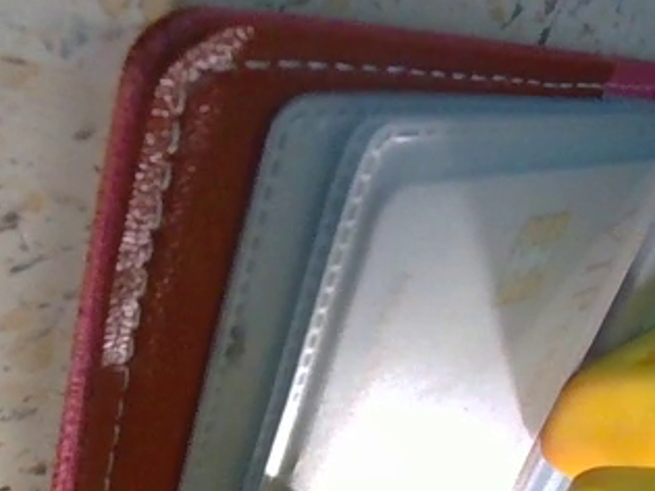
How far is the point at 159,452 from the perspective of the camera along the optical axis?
7.3cm

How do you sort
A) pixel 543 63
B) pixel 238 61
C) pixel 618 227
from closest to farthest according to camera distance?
1. pixel 238 61
2. pixel 543 63
3. pixel 618 227

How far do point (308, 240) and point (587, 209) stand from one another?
0.04 meters

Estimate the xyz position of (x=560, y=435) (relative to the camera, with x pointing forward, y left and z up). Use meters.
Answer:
(0.120, -0.035, -0.029)

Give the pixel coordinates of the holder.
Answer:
[186, 196]

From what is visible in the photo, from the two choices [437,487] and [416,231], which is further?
[437,487]

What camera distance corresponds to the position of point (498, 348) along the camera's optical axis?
98 mm

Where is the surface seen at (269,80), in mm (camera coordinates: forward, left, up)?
(61, 4, 12)

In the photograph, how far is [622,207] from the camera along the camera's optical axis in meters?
0.10

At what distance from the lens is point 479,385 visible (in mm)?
100

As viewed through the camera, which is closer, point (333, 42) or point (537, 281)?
point (333, 42)

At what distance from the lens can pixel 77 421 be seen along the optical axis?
67 millimetres

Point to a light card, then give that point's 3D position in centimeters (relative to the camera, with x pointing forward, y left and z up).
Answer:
[466, 321], at (9.0, -1.6, -0.9)

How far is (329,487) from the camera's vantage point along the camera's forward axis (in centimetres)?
9.0

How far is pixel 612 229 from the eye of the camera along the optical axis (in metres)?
0.10

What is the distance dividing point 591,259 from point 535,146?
2.7 cm

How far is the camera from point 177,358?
0.07 m
